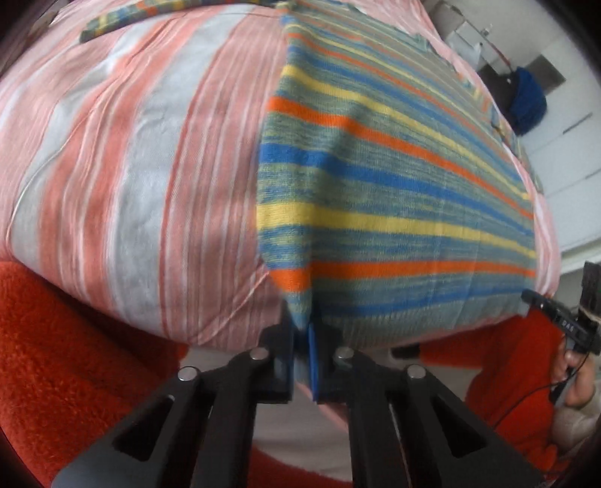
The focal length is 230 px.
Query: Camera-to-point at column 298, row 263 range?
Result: The distance between the lens and the point at column 298, row 263 is 96 millimeters.
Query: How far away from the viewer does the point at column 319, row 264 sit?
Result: The distance from the camera to the point at column 319, row 264 is 105 millimeters.
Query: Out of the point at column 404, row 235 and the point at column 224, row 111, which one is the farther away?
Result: Comparing the point at column 404, row 235 with the point at column 224, row 111, the object at greater depth is the point at column 404, row 235.
